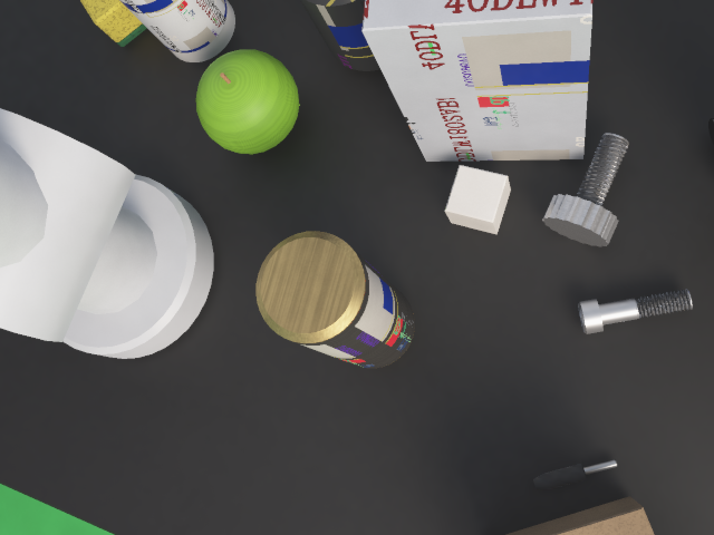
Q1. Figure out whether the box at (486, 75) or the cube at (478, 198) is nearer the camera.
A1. It looks like the box is nearer.

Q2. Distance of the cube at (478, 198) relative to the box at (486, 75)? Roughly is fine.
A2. About 4 inches apart.

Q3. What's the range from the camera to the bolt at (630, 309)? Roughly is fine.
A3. Looks like 17 inches.

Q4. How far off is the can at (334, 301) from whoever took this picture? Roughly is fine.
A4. Its depth is about 14 inches.

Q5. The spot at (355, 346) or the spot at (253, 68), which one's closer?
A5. The spot at (355, 346) is in front.

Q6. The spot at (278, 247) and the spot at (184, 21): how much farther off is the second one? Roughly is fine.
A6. Approximately 6 inches.

